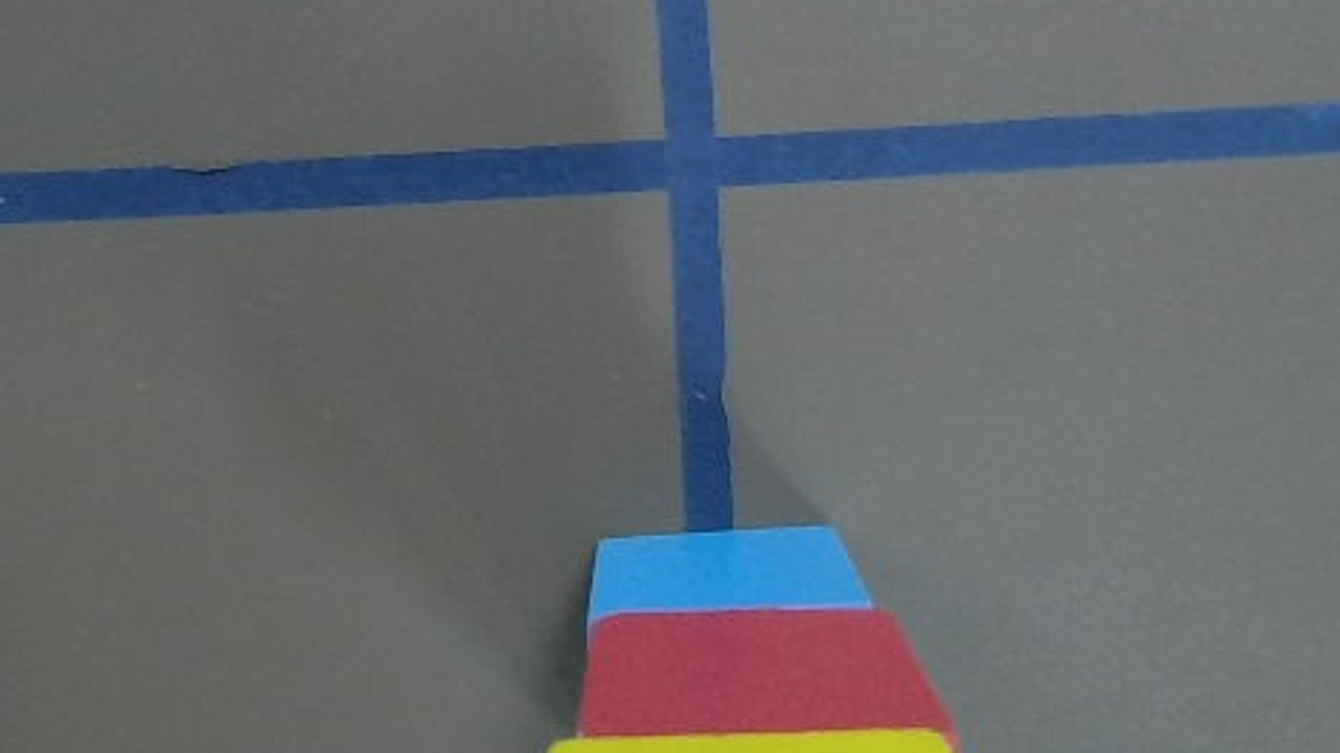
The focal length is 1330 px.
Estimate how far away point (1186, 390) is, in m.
0.269
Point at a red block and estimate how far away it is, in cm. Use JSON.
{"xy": [737, 668], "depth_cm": 19.7}
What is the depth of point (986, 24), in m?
0.263
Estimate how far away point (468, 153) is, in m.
0.264
